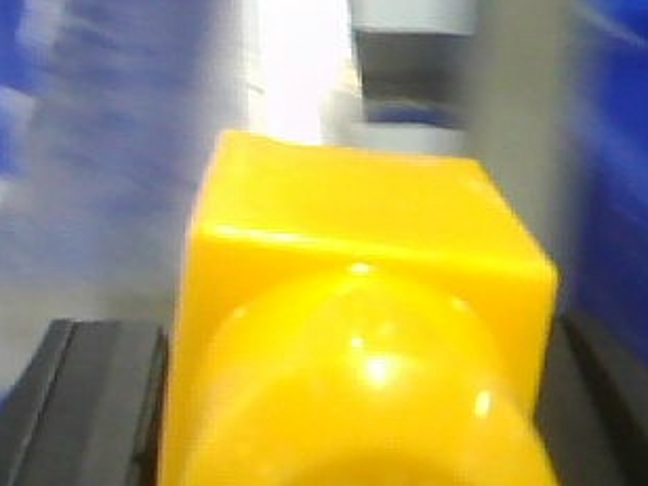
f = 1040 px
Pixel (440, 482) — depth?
~3.1 inches.
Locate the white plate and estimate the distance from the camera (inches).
I can't answer that: there isn't a white plate in the photo.
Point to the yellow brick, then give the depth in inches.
(360, 381), 3.2 inches
